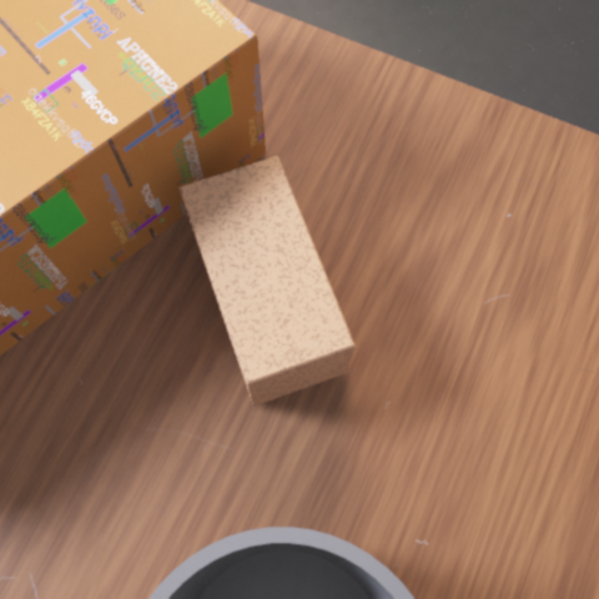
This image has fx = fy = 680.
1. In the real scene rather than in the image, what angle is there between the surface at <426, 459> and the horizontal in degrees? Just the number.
0
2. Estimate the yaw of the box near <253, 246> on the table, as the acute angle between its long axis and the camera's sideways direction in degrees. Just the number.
70
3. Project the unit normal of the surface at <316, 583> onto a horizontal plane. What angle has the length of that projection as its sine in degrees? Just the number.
0
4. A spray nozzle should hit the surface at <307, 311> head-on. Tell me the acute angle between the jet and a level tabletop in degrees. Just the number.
90
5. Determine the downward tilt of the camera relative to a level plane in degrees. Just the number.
71
